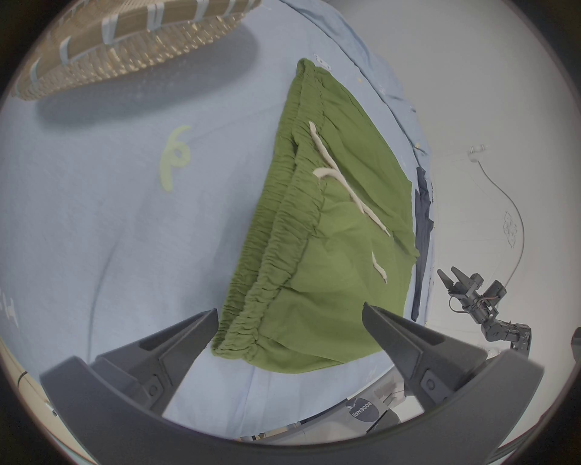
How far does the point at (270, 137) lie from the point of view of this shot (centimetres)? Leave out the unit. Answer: 14.0
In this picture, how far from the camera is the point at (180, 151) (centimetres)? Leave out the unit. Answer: 9.3
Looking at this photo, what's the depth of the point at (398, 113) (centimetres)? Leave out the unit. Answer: 46.4
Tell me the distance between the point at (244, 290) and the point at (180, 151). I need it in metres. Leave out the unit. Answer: 0.114
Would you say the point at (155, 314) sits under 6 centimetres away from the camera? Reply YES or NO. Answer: NO
